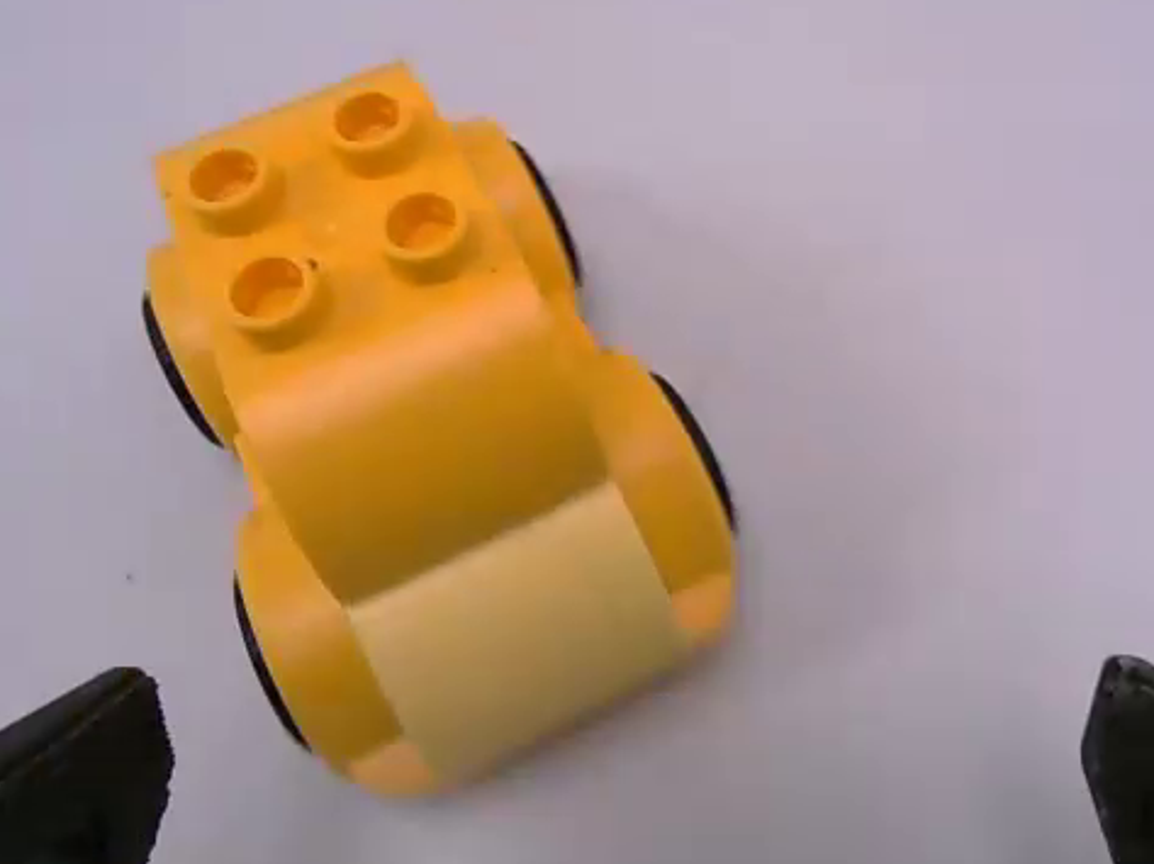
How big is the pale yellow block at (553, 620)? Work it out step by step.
Physical size: about 3.2 cm
Opposite edges: (390, 701), (657, 570)
Size in pixels = sqrt((657 - 390)^2 + (701 - 570)^2) = 297 px
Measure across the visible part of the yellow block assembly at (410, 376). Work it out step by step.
Physical size: about 8.0 cm
Opposite edges: (301, 101), (551, 732)
Size in pixels = sqrt((551 - 301)^2 + (732 - 101)^2) = 679 px
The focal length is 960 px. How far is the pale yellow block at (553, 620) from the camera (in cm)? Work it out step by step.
Depth = focal length * physical size / size in pixels = 960 * 3.2 / 297 = 10.3 cm
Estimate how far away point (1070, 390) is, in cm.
14.8
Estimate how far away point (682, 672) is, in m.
0.131
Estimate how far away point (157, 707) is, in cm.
9.5
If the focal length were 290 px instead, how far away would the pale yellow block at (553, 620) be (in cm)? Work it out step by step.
Depth = focal length * physical size / size in pixels = 290 * 3.2 / 297 = 3.1 cm
